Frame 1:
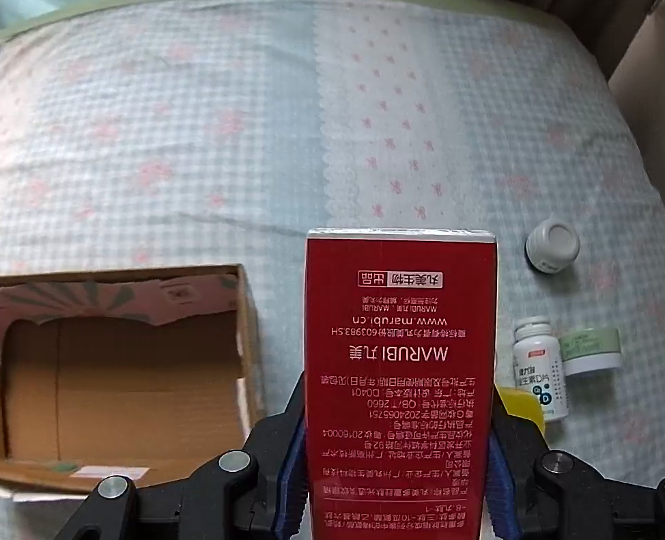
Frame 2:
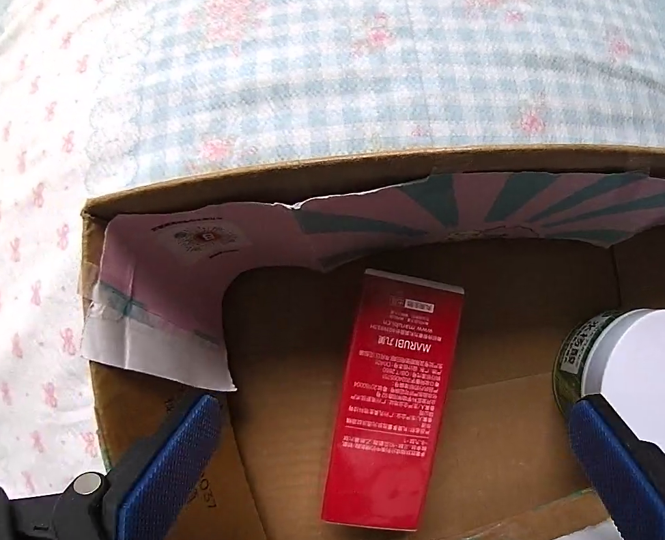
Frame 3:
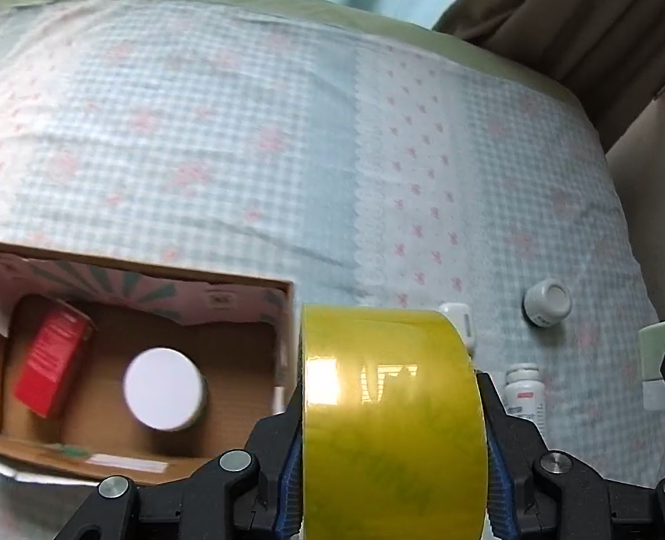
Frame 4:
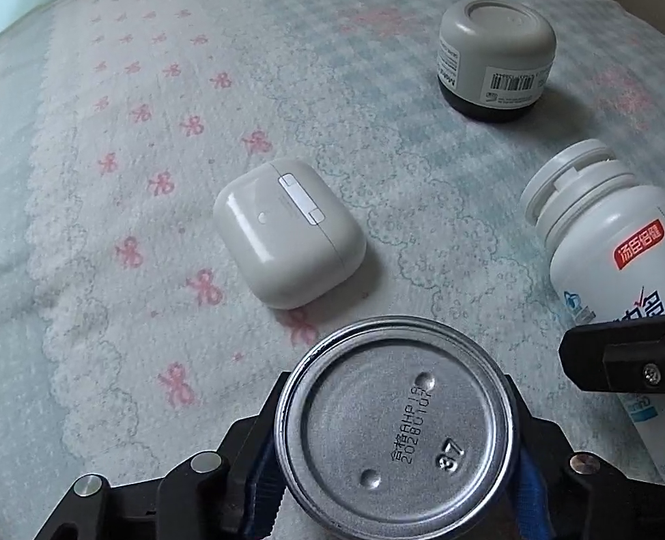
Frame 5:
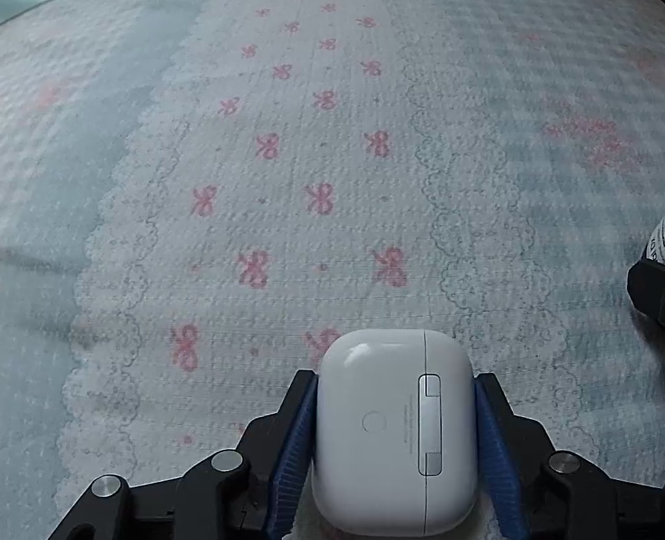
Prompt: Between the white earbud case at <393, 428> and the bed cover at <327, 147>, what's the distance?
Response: 121 mm.

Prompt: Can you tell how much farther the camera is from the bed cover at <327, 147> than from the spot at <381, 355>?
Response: 67 mm.

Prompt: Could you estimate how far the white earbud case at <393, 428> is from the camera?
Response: 96 mm.

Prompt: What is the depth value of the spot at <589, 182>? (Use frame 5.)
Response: 155 mm.

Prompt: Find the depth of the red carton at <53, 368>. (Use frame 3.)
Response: 311 mm.

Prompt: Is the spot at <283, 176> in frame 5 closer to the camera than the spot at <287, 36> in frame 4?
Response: Yes.

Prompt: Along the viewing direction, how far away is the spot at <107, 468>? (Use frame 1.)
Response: 291 mm.

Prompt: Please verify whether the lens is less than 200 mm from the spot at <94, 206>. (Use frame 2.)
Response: Yes.

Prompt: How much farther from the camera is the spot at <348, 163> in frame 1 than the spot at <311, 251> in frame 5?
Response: 316 mm.

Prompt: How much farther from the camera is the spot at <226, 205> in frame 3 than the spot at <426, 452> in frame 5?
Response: 366 mm.

